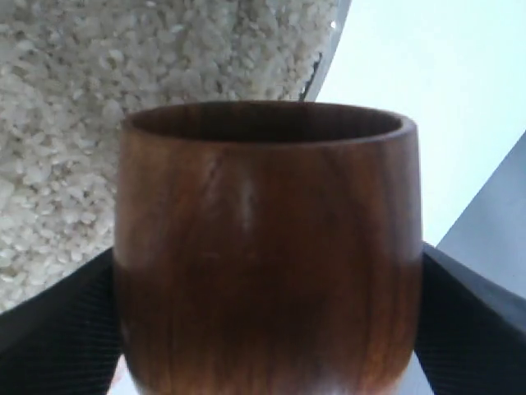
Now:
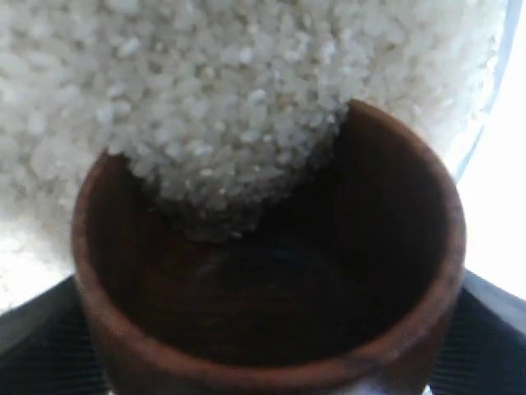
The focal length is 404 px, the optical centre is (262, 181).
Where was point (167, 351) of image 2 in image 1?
on the gripper
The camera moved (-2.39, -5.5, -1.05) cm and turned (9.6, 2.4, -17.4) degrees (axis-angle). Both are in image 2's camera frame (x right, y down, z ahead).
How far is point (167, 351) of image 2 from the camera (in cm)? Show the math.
In image 1: it moves with the camera, so can't triangulate
Depth by eye: about 6.1 cm
